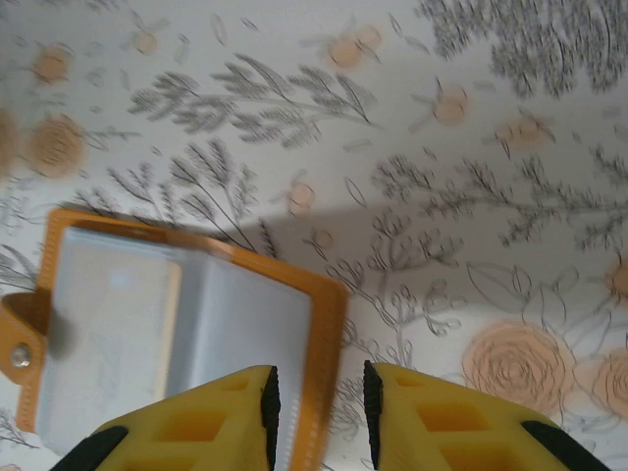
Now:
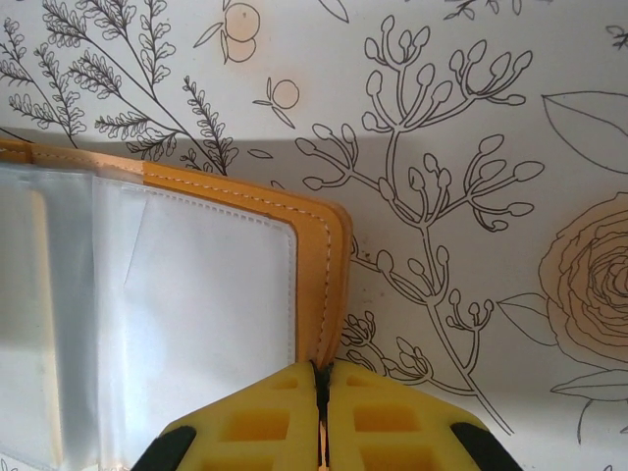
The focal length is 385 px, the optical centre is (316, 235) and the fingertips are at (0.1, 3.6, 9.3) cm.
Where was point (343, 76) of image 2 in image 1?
[359, 235]
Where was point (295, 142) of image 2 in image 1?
[326, 268]
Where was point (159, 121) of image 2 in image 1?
[237, 241]
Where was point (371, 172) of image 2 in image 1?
[370, 292]
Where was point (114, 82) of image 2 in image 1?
[211, 213]
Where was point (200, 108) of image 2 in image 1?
[267, 238]
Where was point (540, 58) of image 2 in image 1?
[466, 244]
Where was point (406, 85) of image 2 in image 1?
[394, 246]
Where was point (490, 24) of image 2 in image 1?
[441, 222]
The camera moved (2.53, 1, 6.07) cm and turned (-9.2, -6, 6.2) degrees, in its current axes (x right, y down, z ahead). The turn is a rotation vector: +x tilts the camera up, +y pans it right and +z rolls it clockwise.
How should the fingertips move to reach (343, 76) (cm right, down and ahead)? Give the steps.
In image 1: (359, 235)
Lens distortion: small
Corrected for the turn = (359, 235) rotated by (9.2, 6, -6.2) degrees = (398, 165)
Parallax in y = 165 − 76 = 89 px
Pixels from centre = 165 − 235 = -70 px
Depth = (focal length × move down − pixels from centre × move ahead) / parallax = (385 × 1 − (-70) × 6.07) / 89 = (385 − (-424.9)) / 89 = 809.9 / 89 = 9.1 cm
Right of the camera = (x − centre x) × depth / focal length = (343 − 316) × 9.1 / 385 = 0.6 cm
Down from the camera = (y − centre y) × depth / focal length = (76 − 235) × 9.1 / 385 = -3.8 cm
Offset = (right, down, depth) − fingertips = (0.6, -3.8, 9.1) − (0.1, 3.6, 9.3) = (0.5, -7.4, -0.2) cm
Is that point where the fingertips would close? no
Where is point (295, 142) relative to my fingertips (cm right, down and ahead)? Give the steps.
In image 1: (326, 268)
Lens distortion: small
Corrected for the turn = (326, 268) rotated by (9.2, 6, -6.2) degrees = (367, 203)
Parallax in x = 367 − 295 = 72 px
Pixels from centre = 367 − 316 = 51 px
Depth = (focal length × move right − pixels from centre × move ahead) / parallax = (385 × 2.53 − 51 × 6.07) / 72 = (974.05 − 309.57) / 72 = 664.48 / 72 = 9.2 cm
Right of the camera = (x − centre x) × depth / focal length = (295 − 316) × 9.2 / 385 = -0.5 cm
Down from the camera = (y − centre y) × depth / focal length = (142 − 235) × 9.2 / 385 = -2.2 cm
Offset = (right, down, depth) − fingertips = (-0.5, -2.2, 9.2) − (0.1, 3.6, 9.3) = (-0.6, -5.8, -0.1) cm
Is that point where the fingertips would close? no
